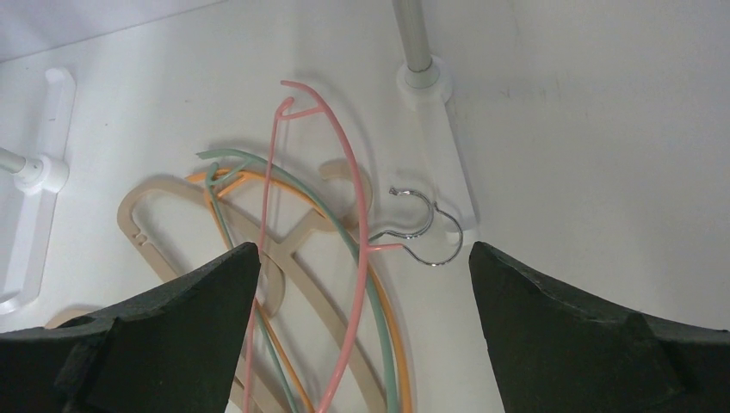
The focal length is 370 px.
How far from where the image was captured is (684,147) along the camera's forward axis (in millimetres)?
328

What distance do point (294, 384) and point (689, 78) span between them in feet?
1.53

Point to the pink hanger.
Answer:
[360,268]

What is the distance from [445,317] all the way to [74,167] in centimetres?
53.8

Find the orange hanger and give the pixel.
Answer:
(398,361)

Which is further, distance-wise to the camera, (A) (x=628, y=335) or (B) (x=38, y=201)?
(B) (x=38, y=201)

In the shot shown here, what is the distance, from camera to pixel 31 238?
46.2 cm

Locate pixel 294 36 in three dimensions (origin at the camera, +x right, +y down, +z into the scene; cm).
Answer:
(-9.9, -22.9, 49.7)

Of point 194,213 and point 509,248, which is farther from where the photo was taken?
point 194,213

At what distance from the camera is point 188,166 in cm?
46.3

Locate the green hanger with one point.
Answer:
(379,319)

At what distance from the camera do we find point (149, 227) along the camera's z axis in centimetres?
44.4

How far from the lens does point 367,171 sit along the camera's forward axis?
0.40 meters

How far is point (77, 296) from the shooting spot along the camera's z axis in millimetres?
435

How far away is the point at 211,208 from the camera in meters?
0.42

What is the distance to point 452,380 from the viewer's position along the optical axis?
0.31 meters

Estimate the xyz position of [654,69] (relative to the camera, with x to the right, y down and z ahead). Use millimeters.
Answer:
(280, -134, 359)

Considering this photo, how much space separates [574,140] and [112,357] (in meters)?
0.39

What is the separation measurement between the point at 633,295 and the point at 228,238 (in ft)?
1.25

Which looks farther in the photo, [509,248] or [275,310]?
[275,310]
